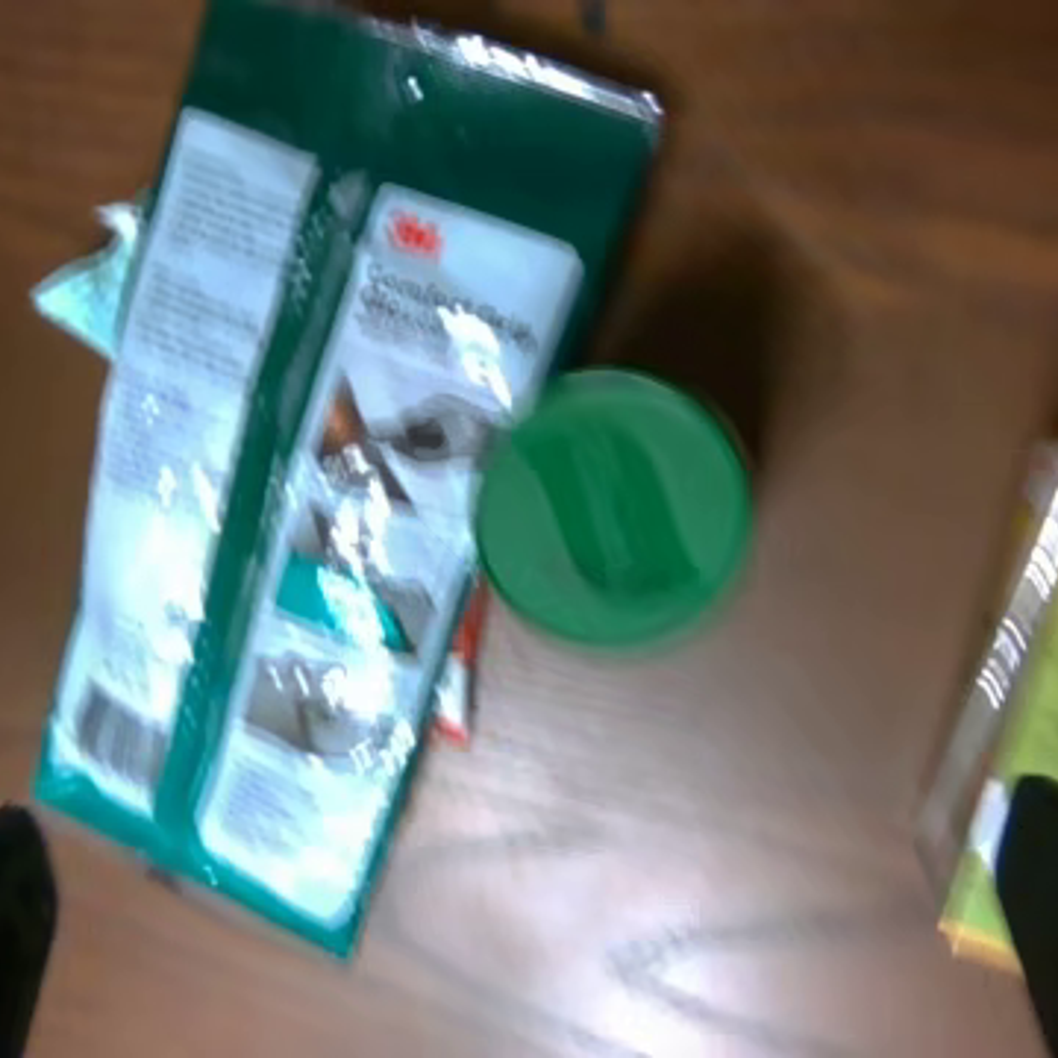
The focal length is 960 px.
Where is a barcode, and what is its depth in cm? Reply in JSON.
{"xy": [116, 736], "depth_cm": 33.5}
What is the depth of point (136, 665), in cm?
32.2
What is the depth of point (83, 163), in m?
0.332
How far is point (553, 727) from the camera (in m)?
0.317
